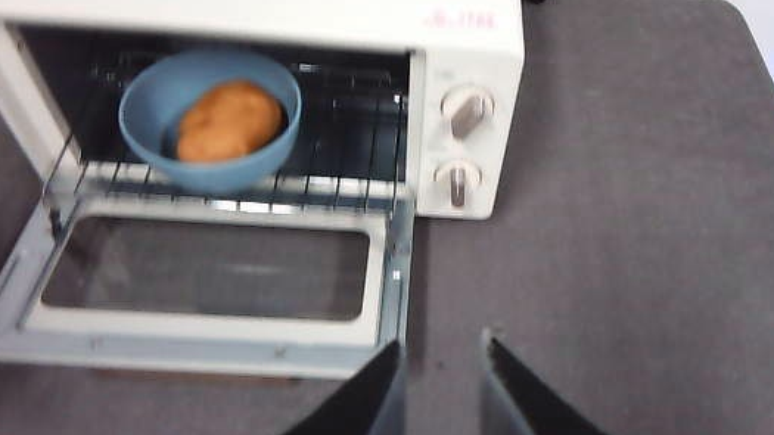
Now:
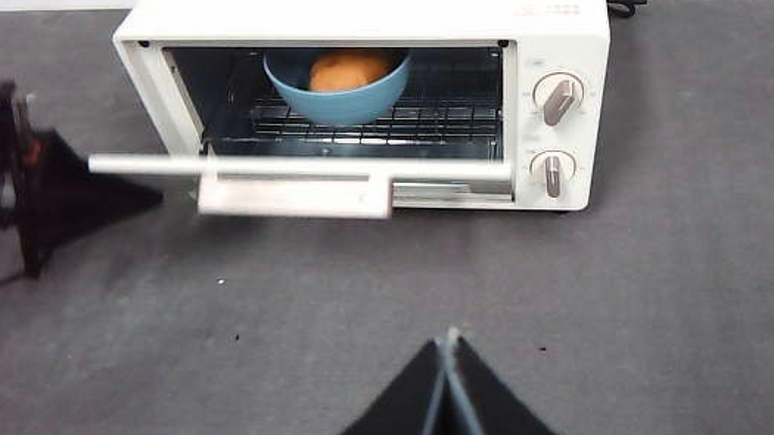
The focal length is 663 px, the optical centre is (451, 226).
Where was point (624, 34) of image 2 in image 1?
[534, 22]
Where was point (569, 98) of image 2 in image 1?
[479, 113]
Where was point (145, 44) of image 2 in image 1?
out of view
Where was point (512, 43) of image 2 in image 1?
[420, 53]
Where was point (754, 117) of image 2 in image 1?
[656, 122]
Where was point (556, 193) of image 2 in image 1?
[460, 204]
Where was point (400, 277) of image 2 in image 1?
[290, 286]
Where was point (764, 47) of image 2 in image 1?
[669, 48]
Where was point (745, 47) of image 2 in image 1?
[651, 46]
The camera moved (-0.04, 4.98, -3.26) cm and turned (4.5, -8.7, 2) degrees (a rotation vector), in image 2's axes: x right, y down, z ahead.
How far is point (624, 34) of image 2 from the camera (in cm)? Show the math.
In image 1: (534, 22)
Lens distortion: small
Without the rotation = (534, 22) rotated by (-4.5, 8.7, -2) degrees = (630, 68)
Shift in y = 68 - 34 = 34 px
Pixels from centre = 68 - 226 = -158 px
Depth = (focal length * move down - pixels from centre * move ahead) / shift = (663 * 4.98 - (-158) * (-3.26)) / 34 = (3301.74 - 515.08) / 34 = 2786.66 / 34 = 82.0 cm
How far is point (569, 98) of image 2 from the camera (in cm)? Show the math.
In image 1: (479, 113)
Lens distortion: small
Without the rotation = (479, 113) rotated by (-4.5, 8.7, -2) degrees = (577, 162)
Shift in y = 162 - 98 = 64 px
Pixels from centre = 162 - 226 = -64 px
Depth = (focal length * move down - pixels from centre * move ahead) / shift = (663 * 4.98 - (-64) * (-3.26)) / 64 = (3301.74 - 208.64) / 64 = 3093.1 / 64 = 48.3 cm
